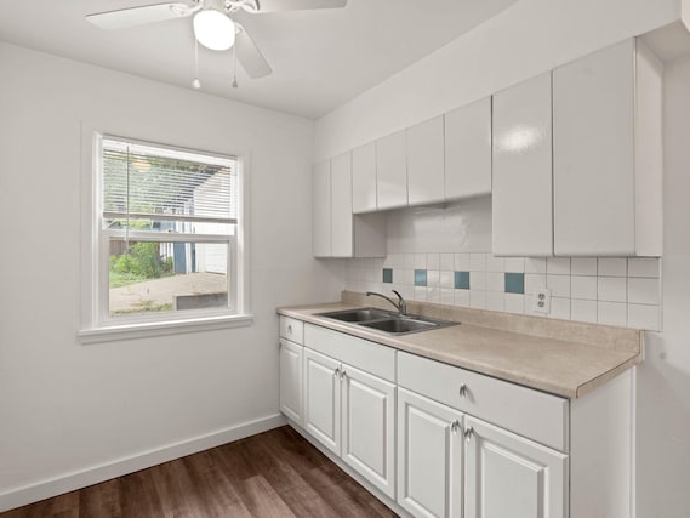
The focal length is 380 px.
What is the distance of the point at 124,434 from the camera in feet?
7.77

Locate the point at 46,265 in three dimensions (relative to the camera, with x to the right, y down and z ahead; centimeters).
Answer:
(-165, 3, 214)

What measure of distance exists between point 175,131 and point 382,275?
5.76ft

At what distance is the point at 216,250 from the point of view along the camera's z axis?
9.18 ft

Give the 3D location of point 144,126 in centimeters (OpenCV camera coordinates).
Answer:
(-127, -84, 243)

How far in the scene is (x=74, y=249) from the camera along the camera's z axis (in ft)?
7.25

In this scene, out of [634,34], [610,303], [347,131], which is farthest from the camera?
[347,131]

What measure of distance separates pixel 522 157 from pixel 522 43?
0.52 meters

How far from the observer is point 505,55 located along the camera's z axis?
174cm

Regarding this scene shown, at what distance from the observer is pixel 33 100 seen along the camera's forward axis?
2115 mm

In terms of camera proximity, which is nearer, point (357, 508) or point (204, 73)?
point (357, 508)

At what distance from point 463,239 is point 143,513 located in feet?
7.58

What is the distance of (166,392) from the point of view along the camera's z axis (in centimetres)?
251

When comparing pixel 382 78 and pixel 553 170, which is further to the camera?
pixel 382 78

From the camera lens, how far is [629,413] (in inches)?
60.0

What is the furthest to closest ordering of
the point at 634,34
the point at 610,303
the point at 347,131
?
1. the point at 347,131
2. the point at 610,303
3. the point at 634,34

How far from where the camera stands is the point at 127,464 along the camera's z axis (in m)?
2.36

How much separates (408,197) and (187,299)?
1679mm

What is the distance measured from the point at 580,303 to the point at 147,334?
2.47m

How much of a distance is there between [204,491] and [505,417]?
5.77 feet

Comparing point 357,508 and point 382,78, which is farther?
point 382,78

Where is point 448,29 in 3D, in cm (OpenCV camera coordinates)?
(52, -115, 189)

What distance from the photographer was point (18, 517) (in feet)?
6.50
